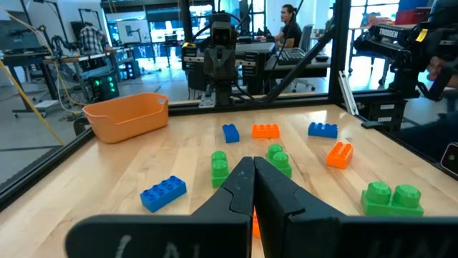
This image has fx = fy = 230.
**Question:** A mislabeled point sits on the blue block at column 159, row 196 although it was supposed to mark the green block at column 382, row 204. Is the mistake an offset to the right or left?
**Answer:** left

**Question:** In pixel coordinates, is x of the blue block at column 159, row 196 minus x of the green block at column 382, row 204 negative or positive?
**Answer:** negative

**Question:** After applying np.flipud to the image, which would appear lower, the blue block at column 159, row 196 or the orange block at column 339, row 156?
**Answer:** the orange block

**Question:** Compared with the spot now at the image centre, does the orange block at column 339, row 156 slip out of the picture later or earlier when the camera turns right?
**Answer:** later

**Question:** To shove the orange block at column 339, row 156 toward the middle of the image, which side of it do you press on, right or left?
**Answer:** right

